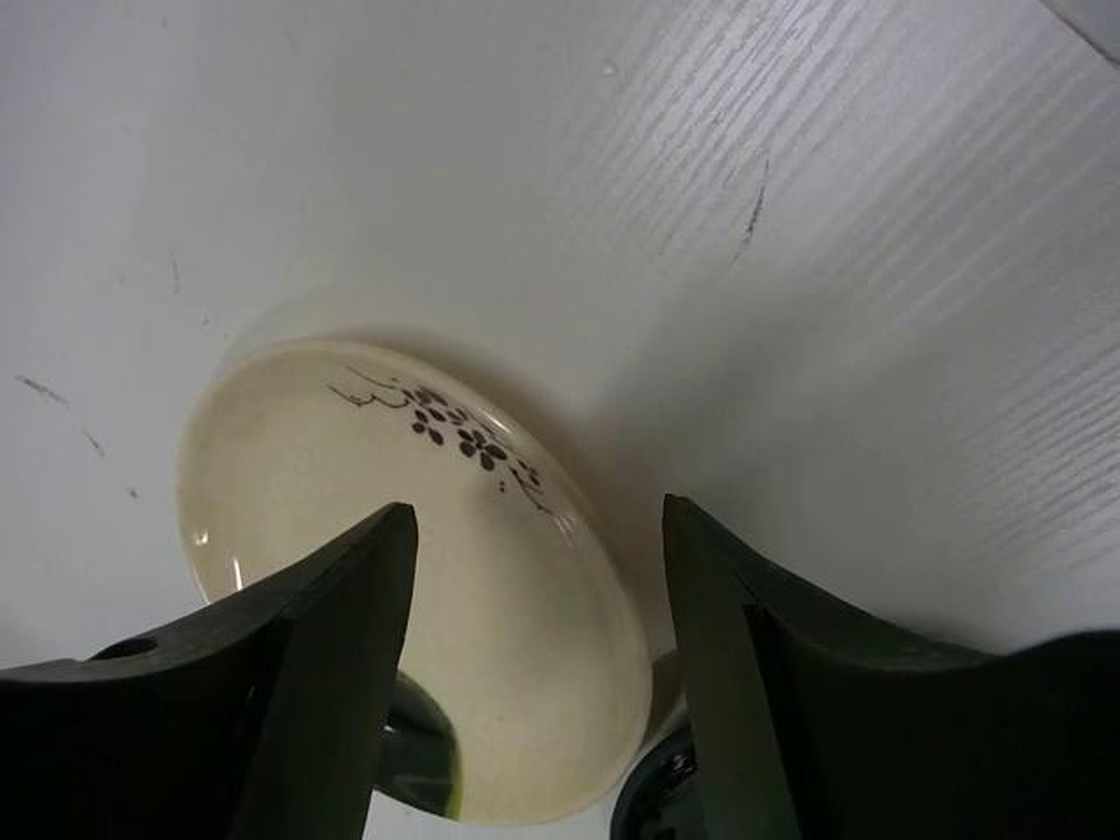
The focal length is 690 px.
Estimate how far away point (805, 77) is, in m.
0.12
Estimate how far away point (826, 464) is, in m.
0.14
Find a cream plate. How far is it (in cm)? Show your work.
Location: (321, 433)
Opposite edges: (216, 384), (635, 750)
Size in the image = √((635 - 216)² + (750 - 384)²) = 556 px
Actual size ≈ 14.8 cm
Depth = focal length · actual size / size in the image = 690 · 14.8 / 556 = 18.4 cm
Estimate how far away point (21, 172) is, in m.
0.21
